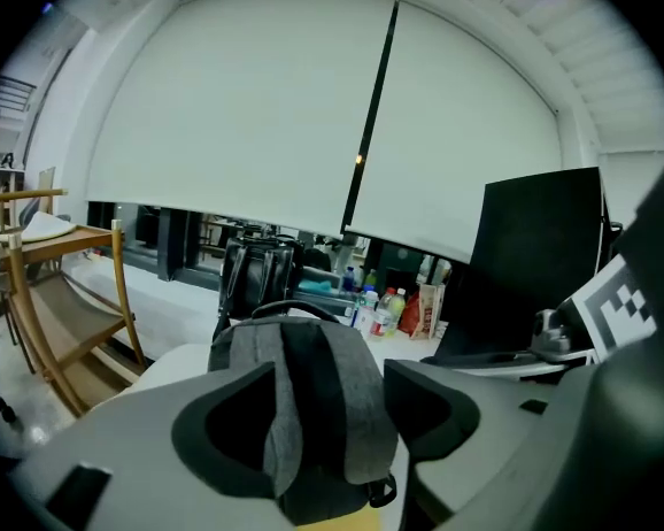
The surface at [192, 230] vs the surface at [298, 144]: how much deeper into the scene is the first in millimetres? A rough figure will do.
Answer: 209 millimeters
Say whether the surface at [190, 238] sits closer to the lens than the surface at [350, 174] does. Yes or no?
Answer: no
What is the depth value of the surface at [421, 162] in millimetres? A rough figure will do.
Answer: 611 millimeters
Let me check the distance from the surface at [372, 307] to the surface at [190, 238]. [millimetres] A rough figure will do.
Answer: 967 millimeters
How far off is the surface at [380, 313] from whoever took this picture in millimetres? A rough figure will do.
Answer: 627 millimeters
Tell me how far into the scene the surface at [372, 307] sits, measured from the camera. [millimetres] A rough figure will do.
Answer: 596 millimeters
